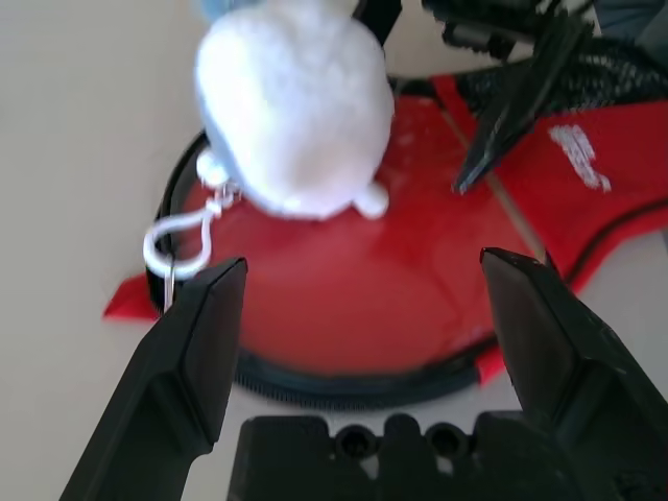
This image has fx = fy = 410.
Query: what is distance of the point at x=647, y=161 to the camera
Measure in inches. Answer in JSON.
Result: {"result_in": 8}
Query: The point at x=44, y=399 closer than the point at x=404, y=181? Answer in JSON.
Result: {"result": true}
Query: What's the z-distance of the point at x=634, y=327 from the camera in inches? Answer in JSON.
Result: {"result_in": 7}
